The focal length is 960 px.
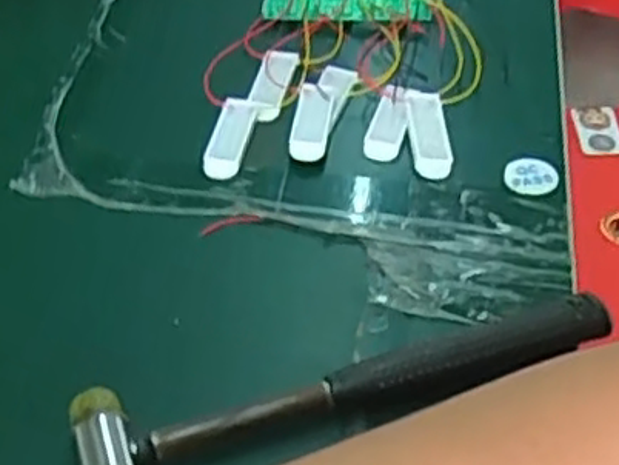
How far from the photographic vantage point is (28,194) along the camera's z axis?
0.512 metres

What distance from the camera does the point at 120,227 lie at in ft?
1.624

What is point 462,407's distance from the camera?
1.153 feet

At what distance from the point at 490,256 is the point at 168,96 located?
0.712 ft

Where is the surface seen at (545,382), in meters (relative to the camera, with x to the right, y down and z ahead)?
(0.084, 0.054, 0.350)

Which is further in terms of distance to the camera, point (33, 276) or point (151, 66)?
point (151, 66)

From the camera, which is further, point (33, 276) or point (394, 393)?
point (33, 276)

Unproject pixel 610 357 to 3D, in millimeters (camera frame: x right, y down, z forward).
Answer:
(108, 45, 354)

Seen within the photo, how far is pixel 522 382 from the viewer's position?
355mm

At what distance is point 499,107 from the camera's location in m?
0.557

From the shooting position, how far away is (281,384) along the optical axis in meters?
0.439

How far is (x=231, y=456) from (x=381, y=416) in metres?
0.067

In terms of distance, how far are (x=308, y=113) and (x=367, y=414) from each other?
192 millimetres

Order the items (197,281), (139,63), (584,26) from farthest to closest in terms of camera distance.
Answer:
(584,26), (139,63), (197,281)

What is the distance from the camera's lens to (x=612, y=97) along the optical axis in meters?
1.818

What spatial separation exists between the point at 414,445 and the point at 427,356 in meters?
0.090

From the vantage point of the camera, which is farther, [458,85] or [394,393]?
[458,85]

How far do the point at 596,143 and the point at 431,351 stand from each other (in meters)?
0.561

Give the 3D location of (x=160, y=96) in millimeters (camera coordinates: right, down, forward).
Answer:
(-89, -82, 569)

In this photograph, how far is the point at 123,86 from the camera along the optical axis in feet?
1.886

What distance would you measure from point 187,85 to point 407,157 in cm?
14.4

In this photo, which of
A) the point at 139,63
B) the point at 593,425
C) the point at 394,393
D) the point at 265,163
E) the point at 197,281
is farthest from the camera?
the point at 139,63

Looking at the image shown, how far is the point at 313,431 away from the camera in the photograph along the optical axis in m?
0.408
